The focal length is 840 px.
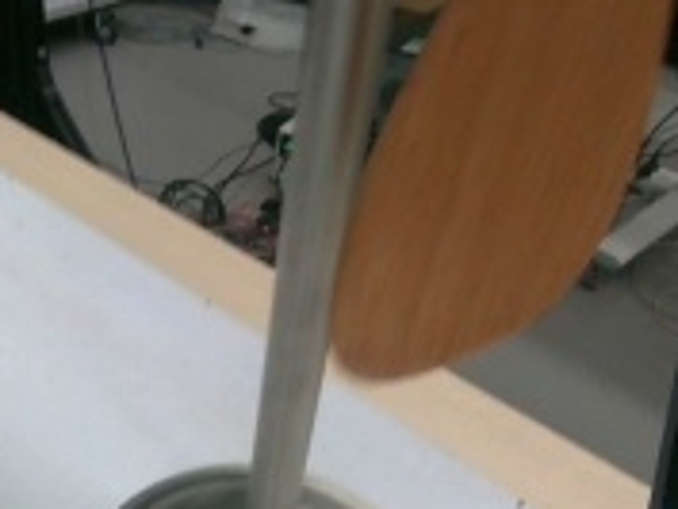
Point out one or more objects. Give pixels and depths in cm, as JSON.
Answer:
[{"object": "wooden spatula", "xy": [499, 132], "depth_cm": 16.8}]

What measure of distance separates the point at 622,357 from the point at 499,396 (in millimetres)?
259

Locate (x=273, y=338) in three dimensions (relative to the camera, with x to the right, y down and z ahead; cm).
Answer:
(-1.9, 2.4, 23.8)

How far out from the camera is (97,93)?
2187mm

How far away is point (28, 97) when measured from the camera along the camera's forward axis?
1499 mm

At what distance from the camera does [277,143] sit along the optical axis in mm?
1996

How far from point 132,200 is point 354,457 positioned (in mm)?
281

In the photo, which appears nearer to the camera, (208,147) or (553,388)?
(553,388)

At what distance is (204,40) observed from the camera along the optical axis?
2.565 meters

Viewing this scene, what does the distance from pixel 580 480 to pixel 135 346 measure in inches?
9.14

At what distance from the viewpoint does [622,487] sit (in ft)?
1.379

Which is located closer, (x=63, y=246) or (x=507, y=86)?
(x=507, y=86)

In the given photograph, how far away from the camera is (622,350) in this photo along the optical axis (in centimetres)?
156.7

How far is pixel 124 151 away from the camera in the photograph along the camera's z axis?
191.9cm

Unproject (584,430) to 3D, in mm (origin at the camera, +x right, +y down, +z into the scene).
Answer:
(374, 279, 1384)

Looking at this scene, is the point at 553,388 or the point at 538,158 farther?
the point at 553,388

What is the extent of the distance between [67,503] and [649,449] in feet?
3.908

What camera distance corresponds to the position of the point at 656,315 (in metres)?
1.668
